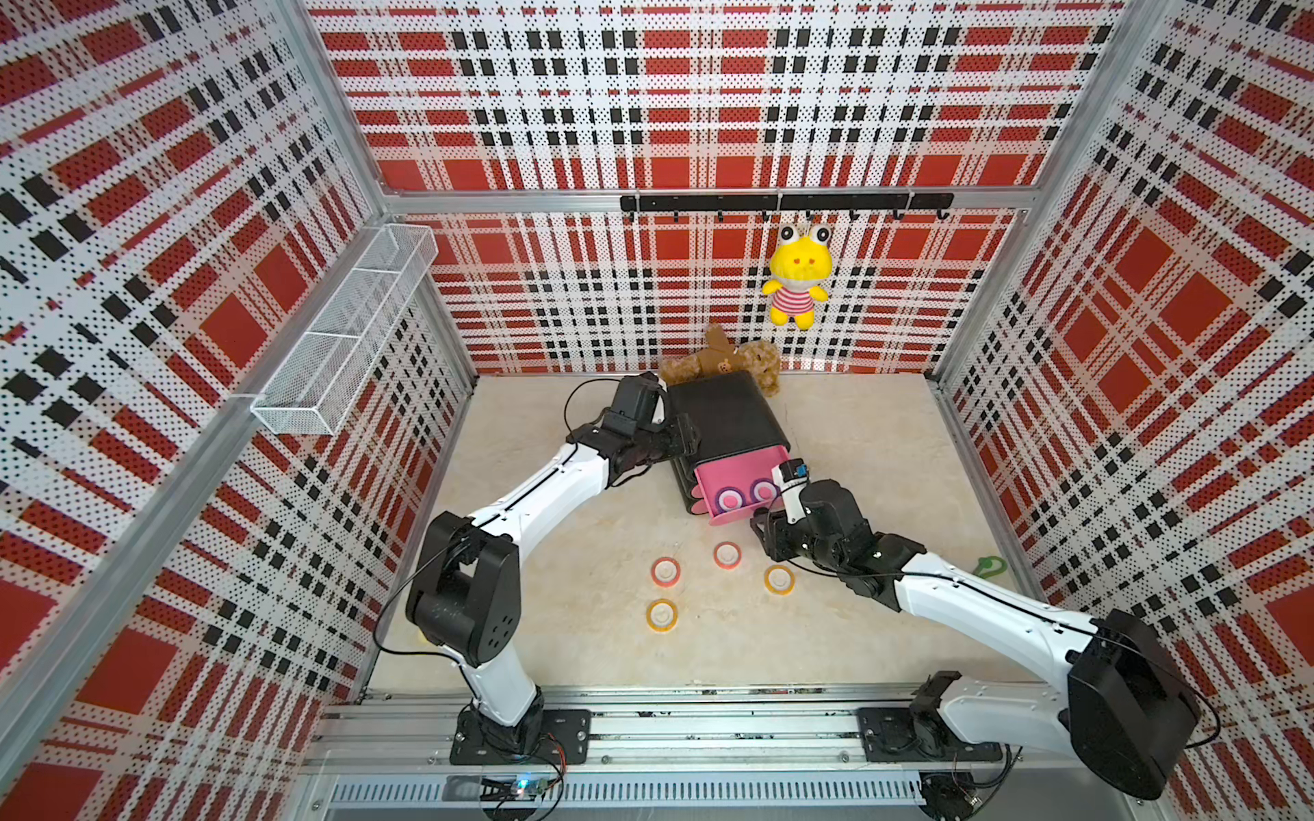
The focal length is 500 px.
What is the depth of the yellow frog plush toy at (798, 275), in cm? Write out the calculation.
Opposite edges: (770, 272), (827, 278)
Real span ≈ 10.8 cm
Apparent span = √((827 - 770)² + (278 - 272)²) = 57 px
Depth = focal length · real span / apparent span = 500 · 10.8 / 57 = 94.7 cm
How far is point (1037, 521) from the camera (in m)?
0.957
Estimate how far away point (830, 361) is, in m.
1.272
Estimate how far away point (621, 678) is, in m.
0.816
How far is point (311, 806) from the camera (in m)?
0.700
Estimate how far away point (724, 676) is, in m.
0.804
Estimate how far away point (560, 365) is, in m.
1.279
